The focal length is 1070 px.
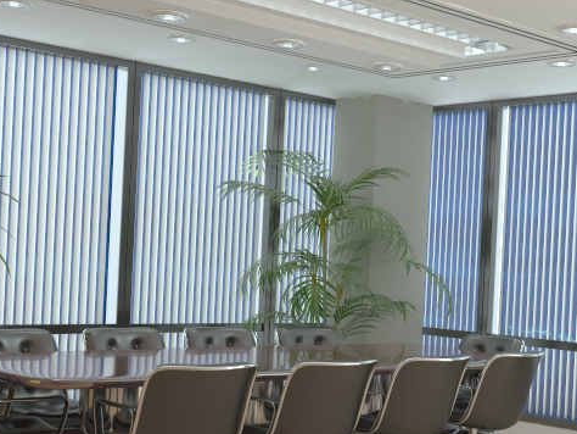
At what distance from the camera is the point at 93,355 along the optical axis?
22.2ft

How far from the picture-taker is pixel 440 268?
1097 centimetres

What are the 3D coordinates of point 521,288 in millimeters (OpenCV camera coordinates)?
(2229, 680, 10110)

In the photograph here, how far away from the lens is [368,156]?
10.5m

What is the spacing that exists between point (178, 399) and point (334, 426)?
1.07 m

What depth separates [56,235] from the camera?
9050 millimetres

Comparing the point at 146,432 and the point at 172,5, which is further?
the point at 172,5

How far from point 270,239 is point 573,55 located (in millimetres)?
3638

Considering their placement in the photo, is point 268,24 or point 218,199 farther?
point 218,199

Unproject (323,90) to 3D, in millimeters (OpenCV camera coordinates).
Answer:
(341, -1208, 10409)

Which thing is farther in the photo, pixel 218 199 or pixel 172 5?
pixel 218 199

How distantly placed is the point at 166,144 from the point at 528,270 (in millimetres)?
3575

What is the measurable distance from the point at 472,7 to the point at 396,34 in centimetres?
78

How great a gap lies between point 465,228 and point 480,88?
1602 millimetres

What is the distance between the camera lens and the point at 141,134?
9.58m

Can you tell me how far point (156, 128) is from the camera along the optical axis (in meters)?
9.75

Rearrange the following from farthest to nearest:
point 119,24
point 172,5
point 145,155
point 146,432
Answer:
point 145,155
point 119,24
point 172,5
point 146,432

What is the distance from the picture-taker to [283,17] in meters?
6.93

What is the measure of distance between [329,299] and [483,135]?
2.29 metres

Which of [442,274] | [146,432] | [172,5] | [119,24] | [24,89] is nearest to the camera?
[146,432]

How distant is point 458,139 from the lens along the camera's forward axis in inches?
425

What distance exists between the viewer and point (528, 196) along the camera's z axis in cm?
1016

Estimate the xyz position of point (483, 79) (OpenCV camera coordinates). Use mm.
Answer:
(1696, -1186, 9272)
